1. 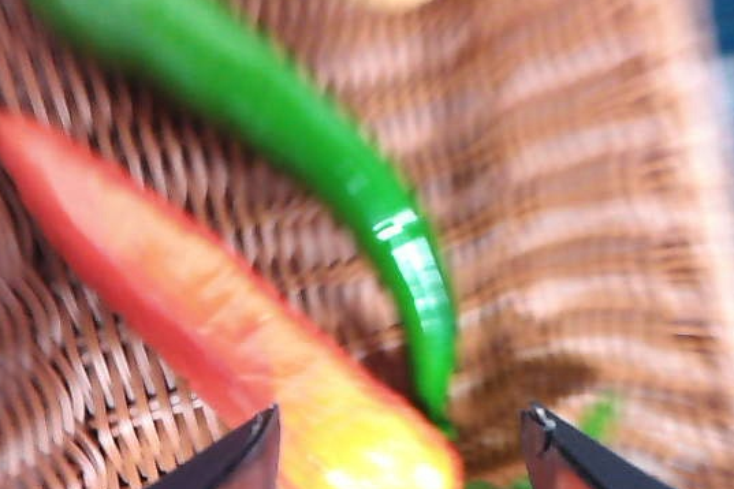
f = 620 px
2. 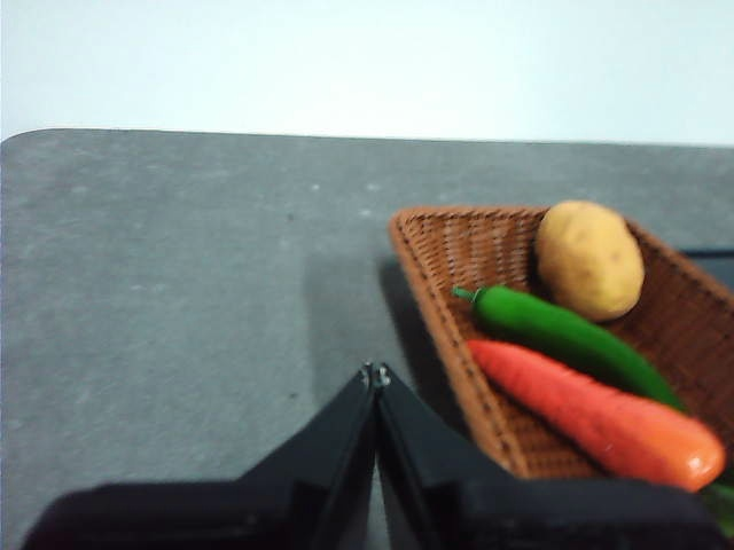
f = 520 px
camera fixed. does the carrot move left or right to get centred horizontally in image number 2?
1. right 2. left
2. left
